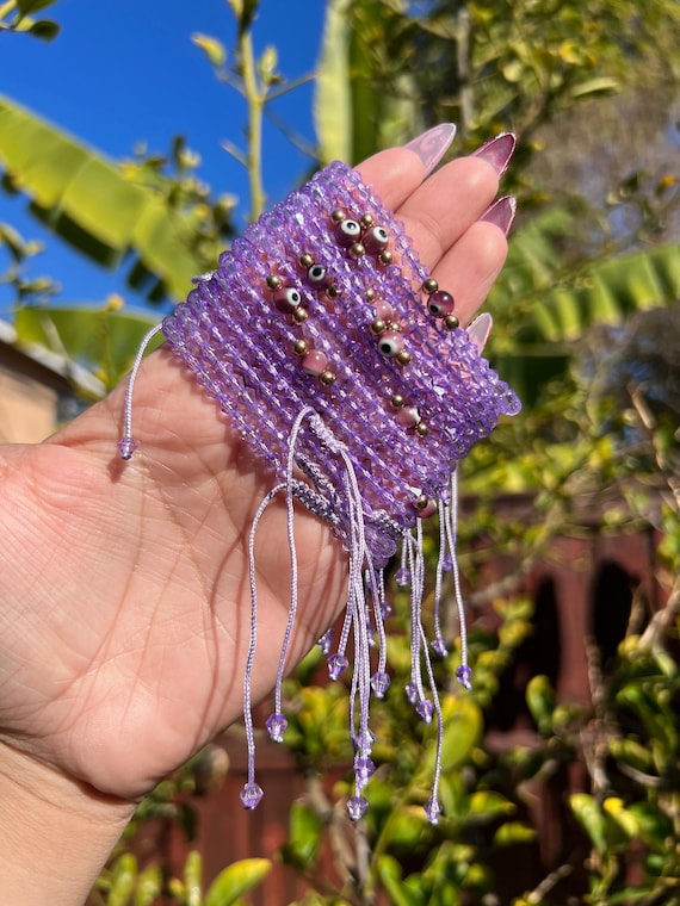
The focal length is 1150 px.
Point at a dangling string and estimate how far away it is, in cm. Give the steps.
Position in the image: (251, 786)
Edges: (246, 807), (272, 488)
Size in pixels = √((272 - 246)² + (807 - 488)²) = 320 px
True size ≈ 7.8 cm
Distance = focal length · true size / size in pixels = 1150 · 7.8 / 320 = 28.0 cm
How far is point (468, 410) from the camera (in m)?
0.300
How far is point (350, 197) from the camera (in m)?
0.295
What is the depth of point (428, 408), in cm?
30.1
